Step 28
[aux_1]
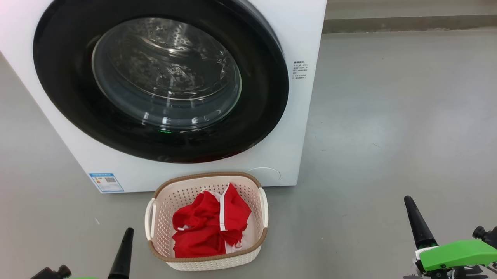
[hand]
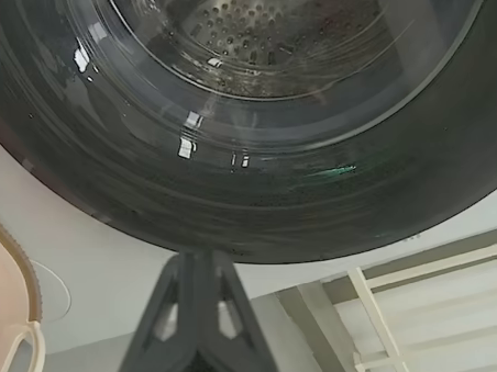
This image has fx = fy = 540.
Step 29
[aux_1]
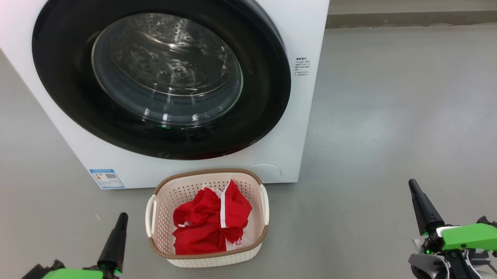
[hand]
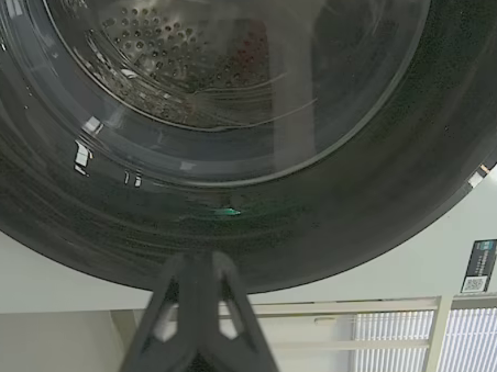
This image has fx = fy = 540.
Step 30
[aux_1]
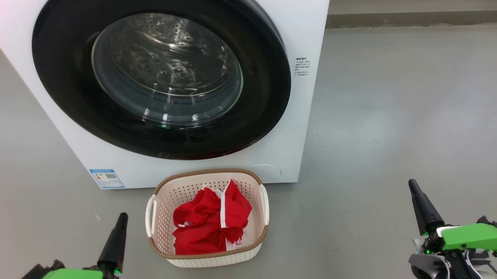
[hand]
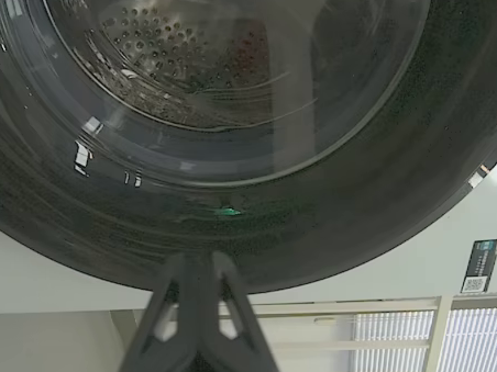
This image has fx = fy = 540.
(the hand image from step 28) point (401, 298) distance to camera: 1763 millimetres.
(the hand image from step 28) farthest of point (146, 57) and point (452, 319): Point (452, 319).
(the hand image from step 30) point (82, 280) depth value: 480 millimetres.
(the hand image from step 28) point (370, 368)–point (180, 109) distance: 1641 millimetres.
